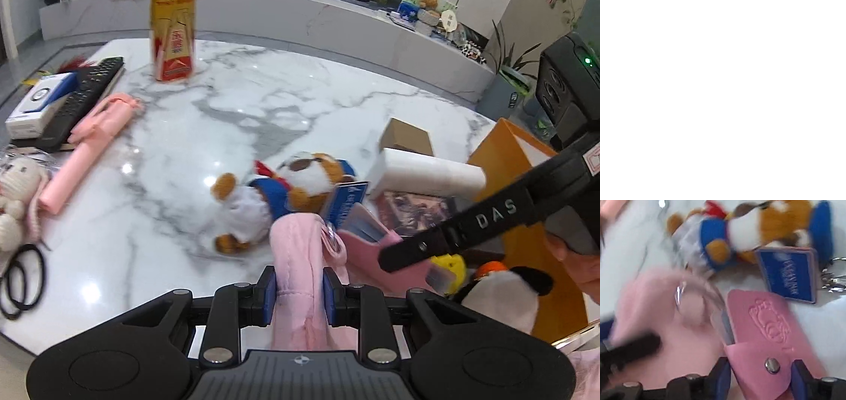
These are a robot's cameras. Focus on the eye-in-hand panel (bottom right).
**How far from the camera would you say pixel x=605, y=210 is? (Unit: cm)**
32.7 cm

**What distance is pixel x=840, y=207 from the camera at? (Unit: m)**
0.189 m

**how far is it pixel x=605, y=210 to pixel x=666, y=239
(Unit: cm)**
12.1 cm

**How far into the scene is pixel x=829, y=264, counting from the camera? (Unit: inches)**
7.2 in

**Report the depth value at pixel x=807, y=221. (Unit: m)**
0.169 m

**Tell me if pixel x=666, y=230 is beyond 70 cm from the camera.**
nope

